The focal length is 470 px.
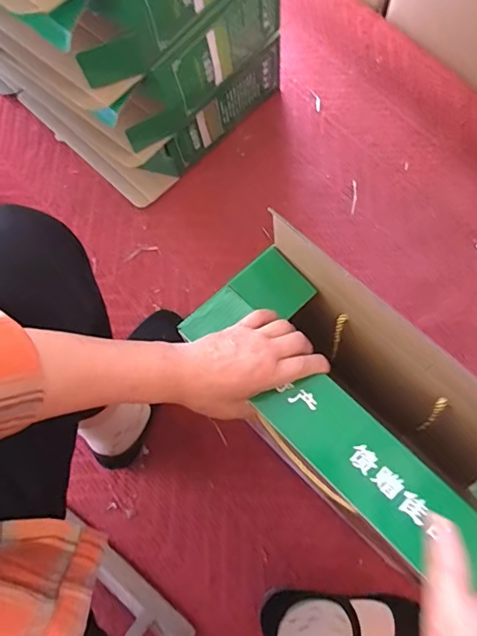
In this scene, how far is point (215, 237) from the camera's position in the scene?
0.82 meters

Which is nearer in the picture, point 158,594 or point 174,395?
point 174,395

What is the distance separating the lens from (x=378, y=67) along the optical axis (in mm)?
836

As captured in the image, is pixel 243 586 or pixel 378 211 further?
pixel 378 211

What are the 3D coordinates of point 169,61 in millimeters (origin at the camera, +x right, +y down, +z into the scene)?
(-88, -332, 596)

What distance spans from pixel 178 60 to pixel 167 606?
0.73 meters

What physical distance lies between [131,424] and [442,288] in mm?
543

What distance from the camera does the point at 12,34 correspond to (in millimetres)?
555

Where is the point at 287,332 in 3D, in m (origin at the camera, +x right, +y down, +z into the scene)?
(0.050, 0.013, 0.455)

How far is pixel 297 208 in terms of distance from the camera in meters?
0.82

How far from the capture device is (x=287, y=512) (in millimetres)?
710

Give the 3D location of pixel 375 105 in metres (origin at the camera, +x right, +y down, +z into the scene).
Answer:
(0.263, -0.408, 0.848)

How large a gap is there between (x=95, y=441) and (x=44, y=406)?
28.6 centimetres

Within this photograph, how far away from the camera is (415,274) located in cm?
78.7

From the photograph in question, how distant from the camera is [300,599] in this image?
629mm

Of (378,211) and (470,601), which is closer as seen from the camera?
(470,601)

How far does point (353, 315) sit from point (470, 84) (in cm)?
59.6

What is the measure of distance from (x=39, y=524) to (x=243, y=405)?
0.20 m

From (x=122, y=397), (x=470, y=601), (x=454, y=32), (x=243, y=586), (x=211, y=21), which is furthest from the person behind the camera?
(x=454, y=32)

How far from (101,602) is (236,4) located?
2.754 feet

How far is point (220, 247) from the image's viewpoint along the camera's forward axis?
0.82m

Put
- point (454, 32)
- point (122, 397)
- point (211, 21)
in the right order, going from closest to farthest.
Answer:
point (122, 397)
point (211, 21)
point (454, 32)

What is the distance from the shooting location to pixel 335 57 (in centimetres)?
86.7
